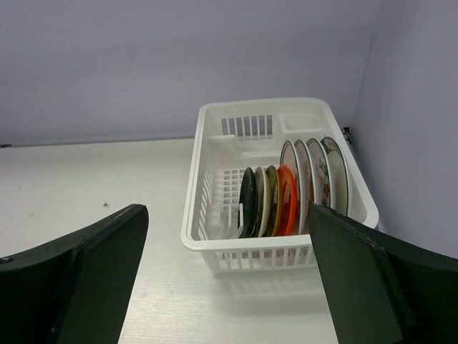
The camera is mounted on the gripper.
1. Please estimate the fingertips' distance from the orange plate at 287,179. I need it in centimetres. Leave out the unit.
37
